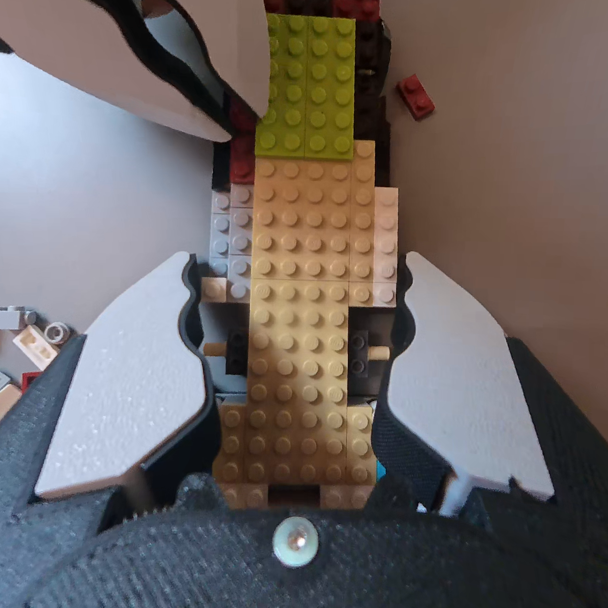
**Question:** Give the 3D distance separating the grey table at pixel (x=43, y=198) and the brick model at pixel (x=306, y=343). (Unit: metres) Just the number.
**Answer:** 0.117

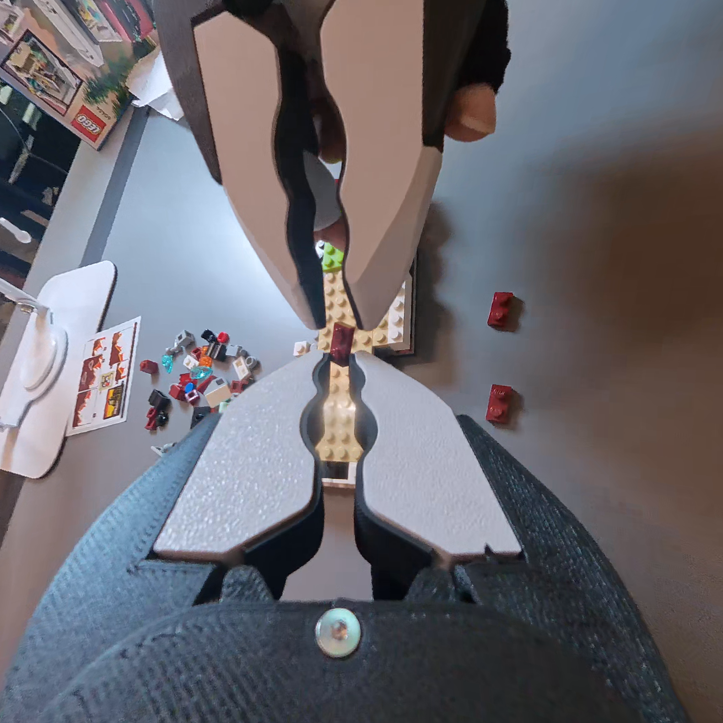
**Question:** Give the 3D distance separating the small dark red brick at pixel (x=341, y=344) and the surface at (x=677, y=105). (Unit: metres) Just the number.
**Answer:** 0.184

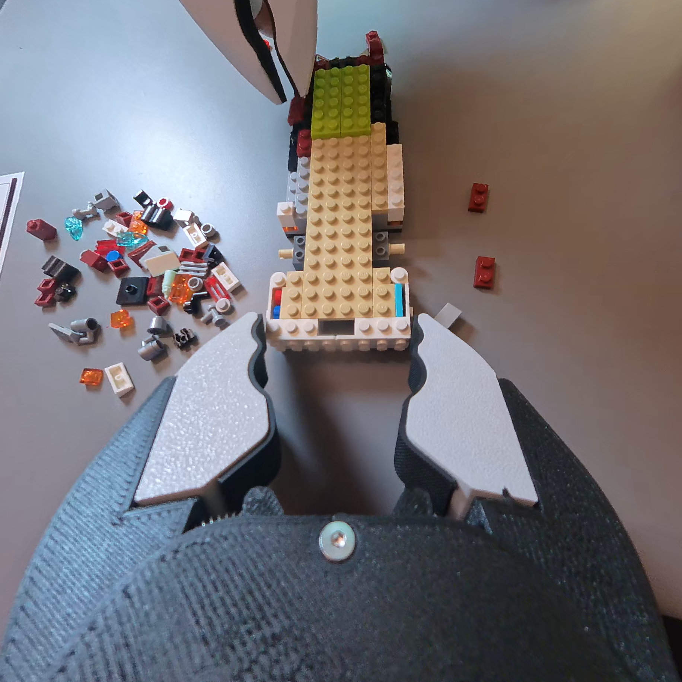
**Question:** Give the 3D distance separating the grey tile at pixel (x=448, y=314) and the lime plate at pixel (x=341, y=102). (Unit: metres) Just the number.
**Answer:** 0.131

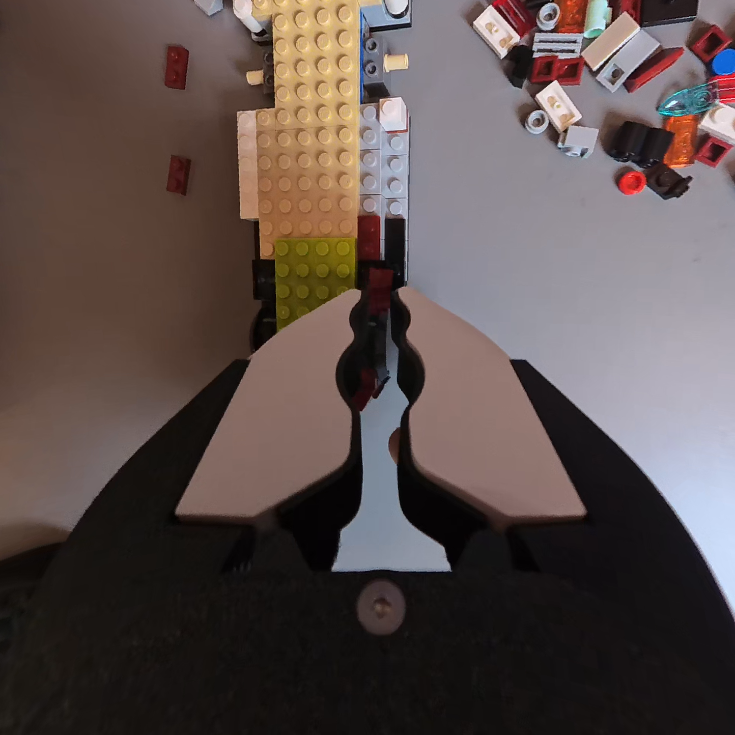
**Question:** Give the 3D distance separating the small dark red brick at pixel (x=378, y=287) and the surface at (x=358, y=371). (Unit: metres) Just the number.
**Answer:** 0.055

